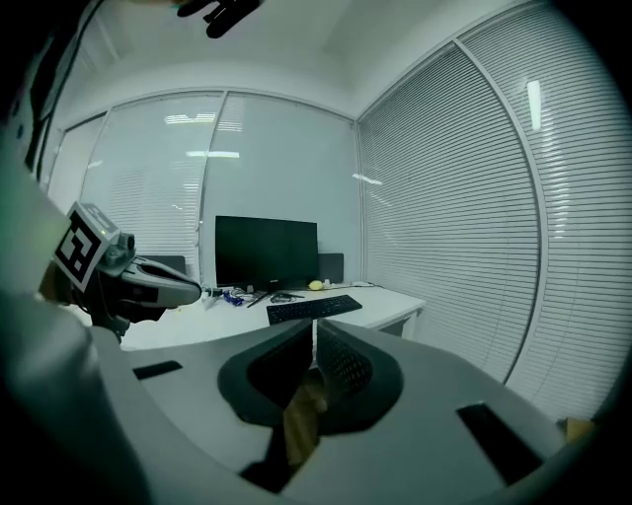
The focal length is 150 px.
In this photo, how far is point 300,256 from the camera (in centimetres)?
93.1

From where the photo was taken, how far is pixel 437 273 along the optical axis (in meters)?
0.689

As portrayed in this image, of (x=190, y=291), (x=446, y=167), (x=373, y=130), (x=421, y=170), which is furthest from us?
(x=373, y=130)

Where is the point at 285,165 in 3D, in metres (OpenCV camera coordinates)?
(-0.232, -0.635, 1.039)

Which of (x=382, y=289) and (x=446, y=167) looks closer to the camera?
(x=446, y=167)

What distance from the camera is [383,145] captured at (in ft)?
3.347

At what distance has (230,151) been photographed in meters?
0.881

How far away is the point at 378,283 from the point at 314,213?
0.748 metres

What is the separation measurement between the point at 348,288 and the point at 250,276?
670 mm

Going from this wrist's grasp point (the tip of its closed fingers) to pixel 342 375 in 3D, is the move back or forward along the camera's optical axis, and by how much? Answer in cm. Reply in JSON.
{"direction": "back", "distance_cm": 3.3}

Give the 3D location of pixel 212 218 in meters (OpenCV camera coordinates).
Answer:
(-0.679, -0.199, 0.858)

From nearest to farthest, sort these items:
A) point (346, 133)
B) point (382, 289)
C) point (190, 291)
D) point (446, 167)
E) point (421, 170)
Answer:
point (190, 291)
point (446, 167)
point (421, 170)
point (382, 289)
point (346, 133)

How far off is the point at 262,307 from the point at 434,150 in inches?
51.78

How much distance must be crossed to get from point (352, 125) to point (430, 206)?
1214 mm

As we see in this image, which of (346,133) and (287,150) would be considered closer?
(287,150)

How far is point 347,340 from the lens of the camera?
0.246ft

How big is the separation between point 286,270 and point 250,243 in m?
0.265

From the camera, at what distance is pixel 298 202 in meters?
1.081

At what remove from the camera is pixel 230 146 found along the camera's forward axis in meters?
0.879

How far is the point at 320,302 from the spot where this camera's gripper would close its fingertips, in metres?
0.658

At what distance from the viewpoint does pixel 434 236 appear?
28.00 inches

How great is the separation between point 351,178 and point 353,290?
3.168ft

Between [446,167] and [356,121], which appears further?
[356,121]

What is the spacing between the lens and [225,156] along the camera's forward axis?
0.871m

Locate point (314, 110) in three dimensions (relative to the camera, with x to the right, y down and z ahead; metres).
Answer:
(-0.019, -1.315, 1.127)

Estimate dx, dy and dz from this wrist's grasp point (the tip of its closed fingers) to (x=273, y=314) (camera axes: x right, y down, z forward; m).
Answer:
(-0.177, 0.225, 0.485)

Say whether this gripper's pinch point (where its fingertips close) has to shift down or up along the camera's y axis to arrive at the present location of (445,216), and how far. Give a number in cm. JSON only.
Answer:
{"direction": "up", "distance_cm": 22.6}
